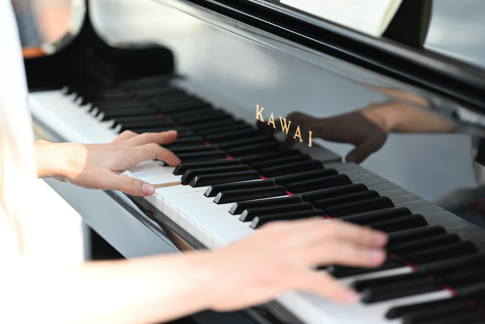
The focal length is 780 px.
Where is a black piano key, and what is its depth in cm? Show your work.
Pixel: (427, 306)
Endpoints: (385, 314), (467, 301)
Size in the image = √((467 - 385)² + (314 - 301)²) = 83 px
Physical size ≈ 8.0 cm
Depth = focal length · physical size / size in the image = 780 · 8.0 / 83 = 75.2 cm
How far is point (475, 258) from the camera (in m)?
0.791
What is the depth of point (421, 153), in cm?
81.9
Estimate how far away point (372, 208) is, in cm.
87.3
